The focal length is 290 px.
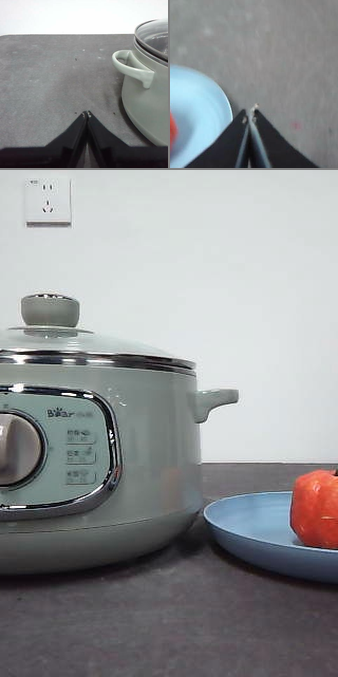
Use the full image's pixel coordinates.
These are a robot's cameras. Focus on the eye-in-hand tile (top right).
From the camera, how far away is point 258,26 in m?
0.487

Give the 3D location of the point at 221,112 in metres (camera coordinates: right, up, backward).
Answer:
(-0.036, -0.031, -0.325)

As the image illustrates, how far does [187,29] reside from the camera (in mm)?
482

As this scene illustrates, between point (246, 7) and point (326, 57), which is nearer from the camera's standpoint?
point (326, 57)

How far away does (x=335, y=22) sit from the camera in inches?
19.51

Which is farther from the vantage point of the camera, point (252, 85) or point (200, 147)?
point (252, 85)

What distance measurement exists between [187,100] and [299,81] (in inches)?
5.68

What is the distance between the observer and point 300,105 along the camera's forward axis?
0.350m

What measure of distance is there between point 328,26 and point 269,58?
138 mm

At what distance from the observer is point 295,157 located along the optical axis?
0.293 ft

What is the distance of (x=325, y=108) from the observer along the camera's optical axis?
34.6 cm

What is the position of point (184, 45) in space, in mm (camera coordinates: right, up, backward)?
(-108, 60, -445)

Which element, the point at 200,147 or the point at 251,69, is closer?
the point at 200,147

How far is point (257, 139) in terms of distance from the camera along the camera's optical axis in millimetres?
100

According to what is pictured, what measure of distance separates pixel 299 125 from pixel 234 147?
9.48 inches

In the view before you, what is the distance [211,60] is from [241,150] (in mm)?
328

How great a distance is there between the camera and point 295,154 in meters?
0.091
